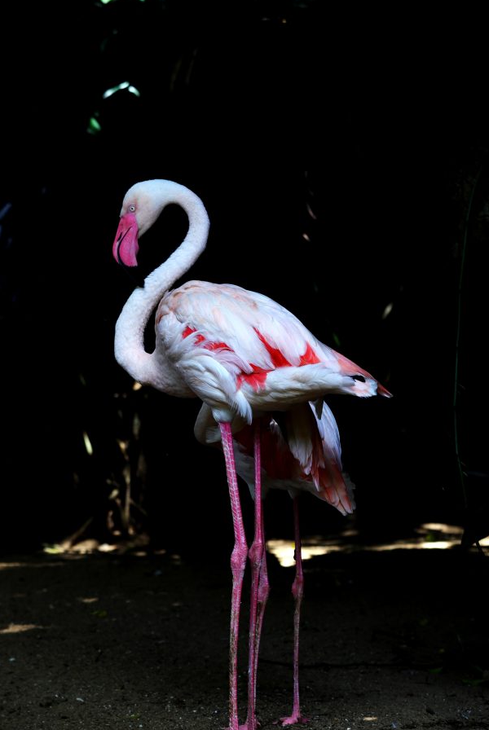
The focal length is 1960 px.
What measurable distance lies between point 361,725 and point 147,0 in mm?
4112

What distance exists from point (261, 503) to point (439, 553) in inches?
207

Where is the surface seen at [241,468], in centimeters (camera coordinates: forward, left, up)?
(751, 1, -40)

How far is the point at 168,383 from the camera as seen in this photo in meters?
6.95

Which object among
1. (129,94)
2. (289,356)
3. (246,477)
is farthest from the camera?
(129,94)

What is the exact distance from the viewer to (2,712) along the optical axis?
7.24m

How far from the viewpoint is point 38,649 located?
879 centimetres

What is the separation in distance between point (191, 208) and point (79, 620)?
304cm

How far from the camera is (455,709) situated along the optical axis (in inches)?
274

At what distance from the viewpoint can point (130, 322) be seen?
7.16 m

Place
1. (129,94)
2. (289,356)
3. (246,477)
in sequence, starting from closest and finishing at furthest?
(289,356)
(246,477)
(129,94)

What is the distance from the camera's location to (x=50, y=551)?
12.9m

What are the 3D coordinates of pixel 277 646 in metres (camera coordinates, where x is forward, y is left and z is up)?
(8.78, -0.15, -1.26)

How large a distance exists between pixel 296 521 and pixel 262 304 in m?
0.86

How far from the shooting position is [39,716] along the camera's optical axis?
714cm

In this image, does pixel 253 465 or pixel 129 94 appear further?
pixel 129 94

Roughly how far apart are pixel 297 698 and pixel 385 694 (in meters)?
0.63

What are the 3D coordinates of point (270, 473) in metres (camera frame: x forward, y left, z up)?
(7.34, -0.10, -0.41)

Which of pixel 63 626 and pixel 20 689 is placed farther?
pixel 63 626

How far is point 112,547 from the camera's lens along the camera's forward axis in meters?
13.1

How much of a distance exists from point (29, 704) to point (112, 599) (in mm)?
3081

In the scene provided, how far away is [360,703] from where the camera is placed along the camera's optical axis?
718cm

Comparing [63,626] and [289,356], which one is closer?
[289,356]
